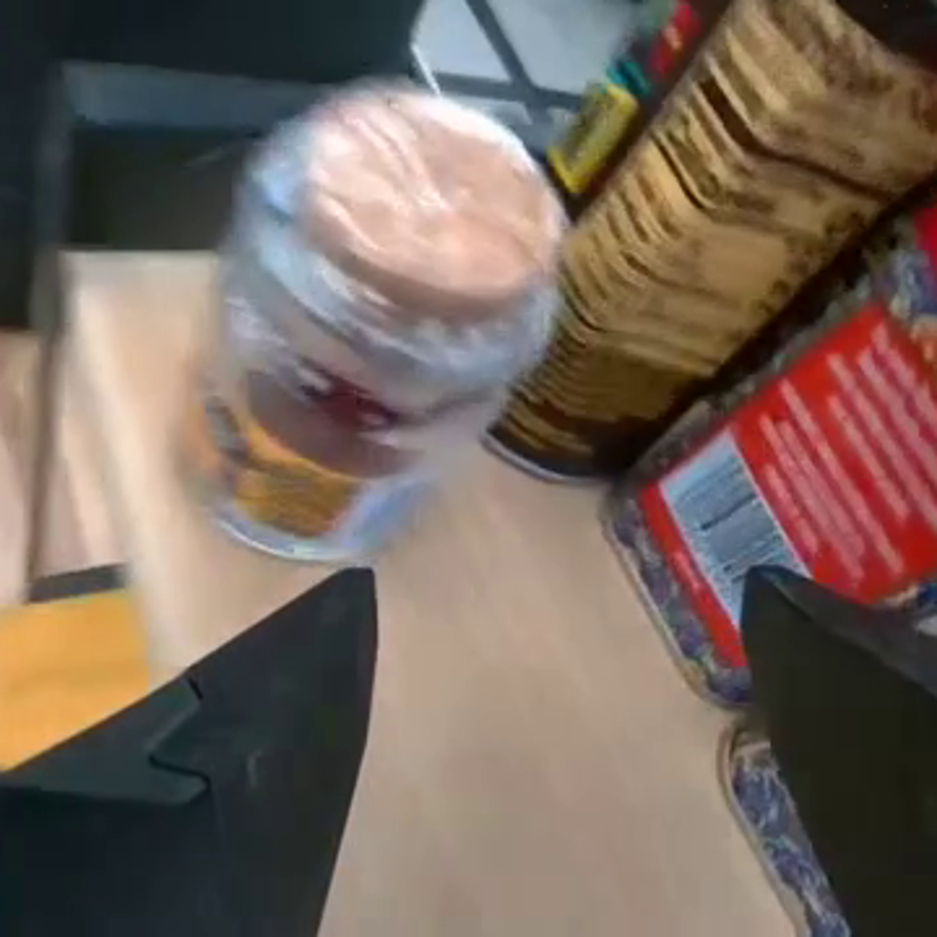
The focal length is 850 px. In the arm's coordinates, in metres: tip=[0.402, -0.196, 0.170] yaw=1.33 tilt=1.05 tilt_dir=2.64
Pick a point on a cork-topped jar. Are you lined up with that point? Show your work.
Cork-topped jar: at (381, 329)
Where the gripper would land, going straight down: (470, 689)
Gap right in the image ~ -0.034 m
Gap up in the image ~ 0.016 m
Image right, in the arm's axes = (cos(yaw), sin(yaw)) = (cos(1.33), sin(1.33)) = (0.238, 0.971)
Image up, in the arm's axes = (-sin(yaw), cos(yaw)) = (-0.971, 0.238)
Move = gap right * image right + gap up * image up = -0.034 * (0.238, 0.971) + 0.016 * (-0.971, 0.238) = (-0.024, -0.029) m
New position = tip + move = (0.402, -0.196) + (-0.024, -0.029) = (0.378, -0.225) m
Distance to move = sqrt((-0.024)**2 + (-0.029)**2) = 0.038 m
Lined up (within 0.02 m)? 0.038 >= 0.02, so no
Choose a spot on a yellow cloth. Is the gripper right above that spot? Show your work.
Yellow cloth: at (45, 672)
Where the gripper would land, going straight down: (470, 689)
Gap right in the image ~ -0.068 m
Gap up in the image ~ 0.042 m
Image right, in the arm's axes = (cos(yaw), sin(yaw)) = (cos(1.33), sin(1.33)) = (0.238, 0.971)
Image up, in the arm's axes = (-sin(yaw), cos(yaw)) = (-0.971, 0.238)
Move = gap right * image right + gap up * image up = -0.068 * (0.238, 0.971) + 0.042 * (-0.971, 0.238) = (-0.057, -0.056) m
New position = tip + move = (0.402, -0.196) + (-0.057, -0.056) = (0.345, -0.252) m
Distance to move = sqrt((-0.057)**2 + (-0.056)**2) = 0.080 m
Lined up (within 0.02 m)? 0.080 >= 0.02, so no
